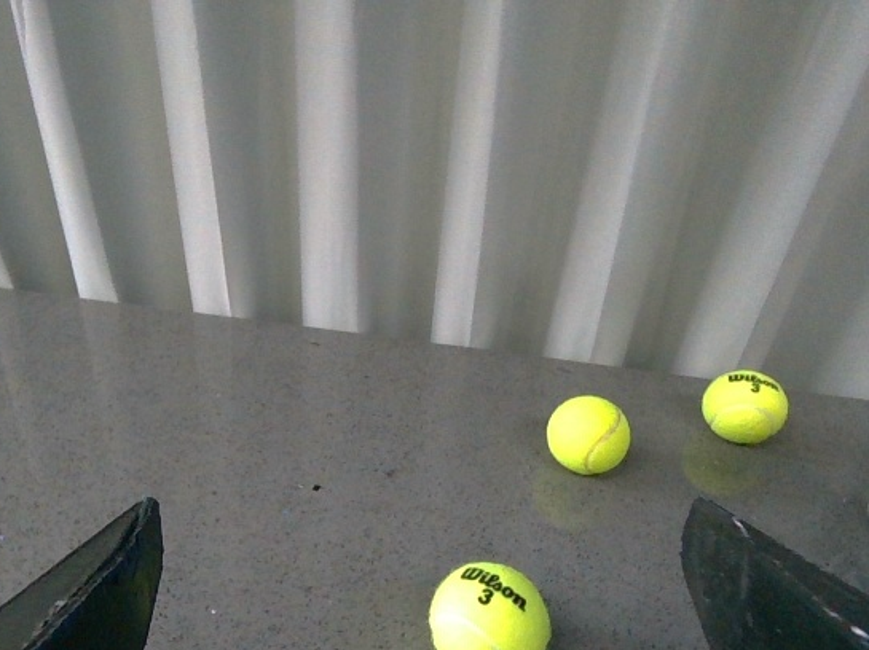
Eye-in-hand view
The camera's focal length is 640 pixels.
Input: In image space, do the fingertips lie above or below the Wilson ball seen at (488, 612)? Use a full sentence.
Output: In the photo, the fingertips are above the Wilson ball seen at (488, 612).
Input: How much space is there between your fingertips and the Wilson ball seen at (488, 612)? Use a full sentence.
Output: From the end effector fingertips to the Wilson ball seen at (488, 612) it is 279 millimeters.
